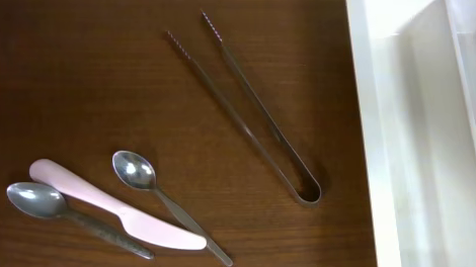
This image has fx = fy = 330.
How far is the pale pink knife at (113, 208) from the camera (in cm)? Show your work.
Physical size ≈ 16.7 cm
Edge pixels: (31, 167), (194, 249)
Apparent size = √((194 − 31)² + (249 − 167)²) = 182 px
Distance from the camera = focal length × physical size ÷ apparent size = 330 × 16.7 ÷ 182 = 30.3 cm
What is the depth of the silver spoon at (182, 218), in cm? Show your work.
Physical size ≈ 13.9 cm
Edge pixels: (116, 152), (230, 266)
Apparent size = √((230 − 116)² + (266 − 152)²) = 161 px
Distance from the camera = focal length × physical size ÷ apparent size = 330 × 13.9 ÷ 161 = 28.5 cm
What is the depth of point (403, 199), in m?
0.302
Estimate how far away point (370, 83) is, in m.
0.276
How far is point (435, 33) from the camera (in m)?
0.305
